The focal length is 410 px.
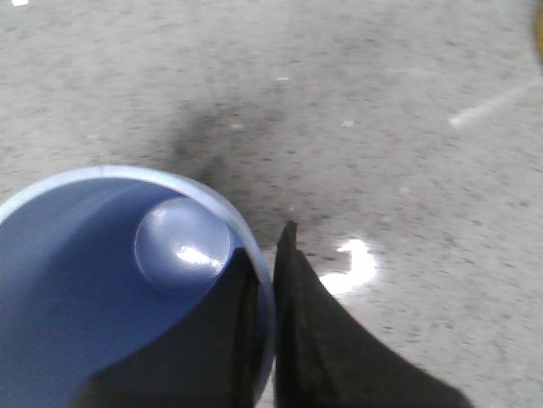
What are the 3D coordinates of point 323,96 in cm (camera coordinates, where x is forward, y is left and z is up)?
(22.8, -2.8, 4.8)

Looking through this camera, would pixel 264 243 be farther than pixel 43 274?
Yes

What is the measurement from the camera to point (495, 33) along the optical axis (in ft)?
0.75

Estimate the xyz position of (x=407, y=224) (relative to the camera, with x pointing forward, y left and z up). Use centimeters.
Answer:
(22.5, -7.3, -2.1)

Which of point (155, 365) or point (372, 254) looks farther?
point (372, 254)

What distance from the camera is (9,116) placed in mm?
228

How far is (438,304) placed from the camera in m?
0.22

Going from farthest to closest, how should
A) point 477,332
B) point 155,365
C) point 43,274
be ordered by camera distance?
point 477,332 → point 43,274 → point 155,365

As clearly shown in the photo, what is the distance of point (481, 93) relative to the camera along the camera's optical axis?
227 millimetres

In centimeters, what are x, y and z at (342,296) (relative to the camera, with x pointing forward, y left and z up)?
(22.3, -3.7, -5.9)

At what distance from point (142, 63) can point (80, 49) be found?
0.04 metres

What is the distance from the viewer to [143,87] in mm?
229

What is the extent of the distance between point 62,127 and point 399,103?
0.18 m

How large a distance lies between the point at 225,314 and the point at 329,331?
0.02 meters

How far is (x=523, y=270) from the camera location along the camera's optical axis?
22.4 cm

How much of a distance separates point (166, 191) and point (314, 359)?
129 mm

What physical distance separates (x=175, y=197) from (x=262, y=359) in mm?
106

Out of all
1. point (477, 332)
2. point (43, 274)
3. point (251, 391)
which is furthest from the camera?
point (477, 332)

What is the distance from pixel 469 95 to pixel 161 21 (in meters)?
0.17

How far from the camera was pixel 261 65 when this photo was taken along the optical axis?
229mm

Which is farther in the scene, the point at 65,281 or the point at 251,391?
the point at 65,281

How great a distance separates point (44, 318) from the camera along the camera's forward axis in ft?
0.42

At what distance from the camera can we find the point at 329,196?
0.23m
